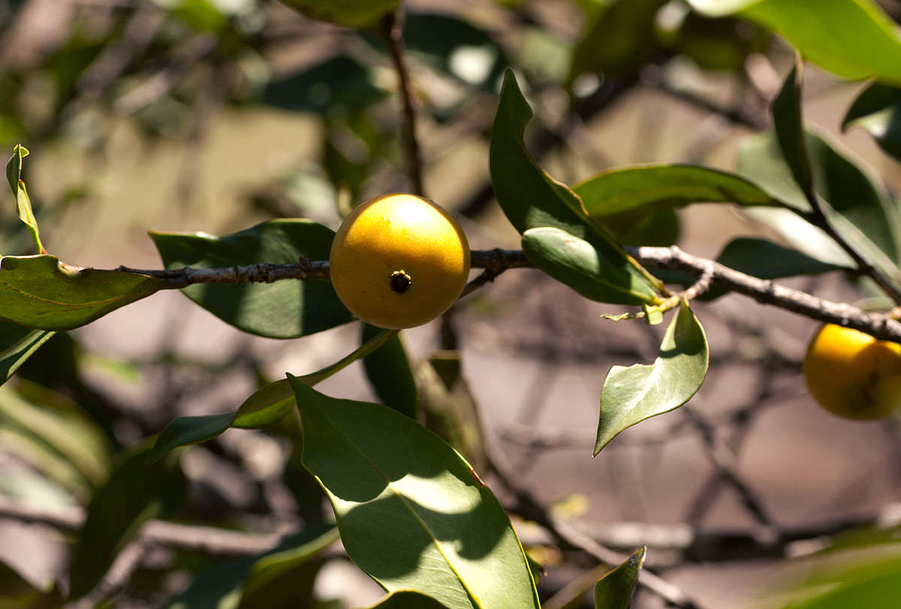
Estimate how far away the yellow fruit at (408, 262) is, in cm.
41.5
